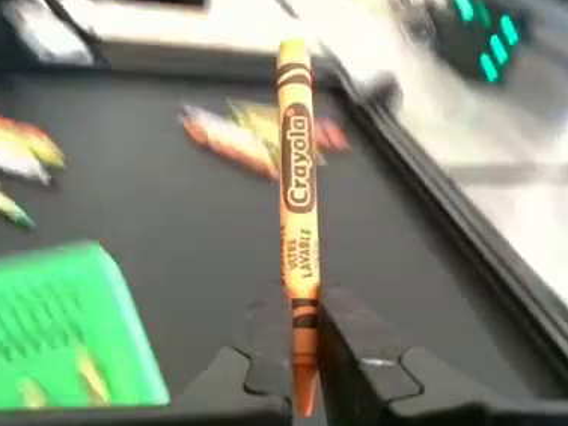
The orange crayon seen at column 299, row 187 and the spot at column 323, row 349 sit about 39 mm from each other.
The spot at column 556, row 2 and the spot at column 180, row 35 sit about 3184 mm from each other.
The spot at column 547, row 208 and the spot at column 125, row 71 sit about 2194 mm from each other.
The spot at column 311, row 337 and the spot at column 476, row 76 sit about 3393 mm from each other.
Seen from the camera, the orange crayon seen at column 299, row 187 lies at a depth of 119 mm.
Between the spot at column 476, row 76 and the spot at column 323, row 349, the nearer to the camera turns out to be the spot at column 323, row 349.
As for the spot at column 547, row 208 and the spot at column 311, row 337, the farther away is the spot at column 547, row 208.
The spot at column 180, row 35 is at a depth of 572 mm.
